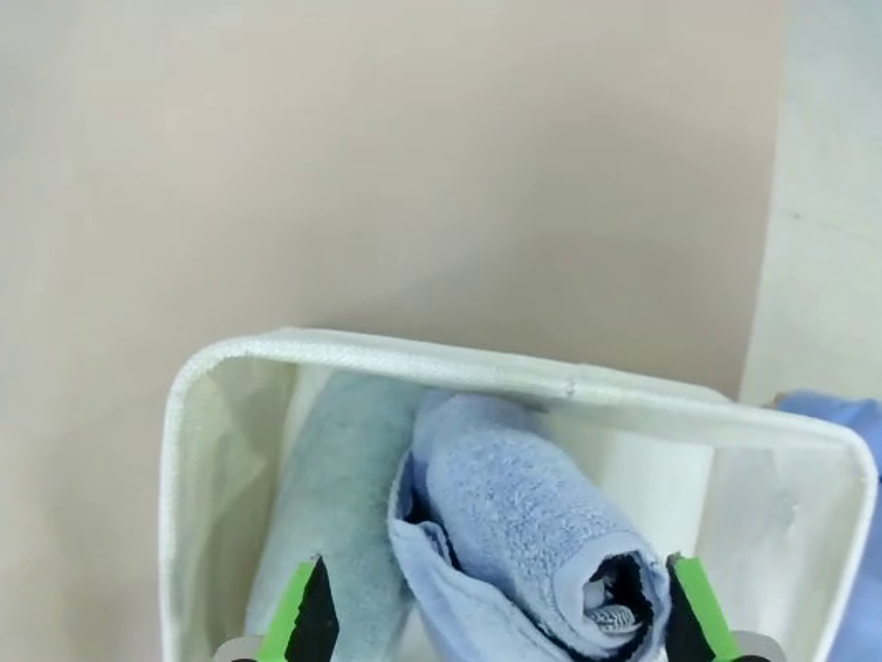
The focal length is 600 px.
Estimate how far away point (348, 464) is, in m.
0.267
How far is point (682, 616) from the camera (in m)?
0.117
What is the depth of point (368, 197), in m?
0.316
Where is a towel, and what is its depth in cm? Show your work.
Pixel: (353, 442)
Endpoints: (265, 547), (403, 583)
Size in pixels = √((403 − 265)² + (583 − 547)²) = 143 px
Real size ≈ 6.5 cm
Distance from the camera = focal length × real size ÷ size in pixels = 600 × 6.5 ÷ 143 = 27.3 cm
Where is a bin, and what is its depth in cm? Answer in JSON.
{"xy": [760, 492], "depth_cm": 29.9}
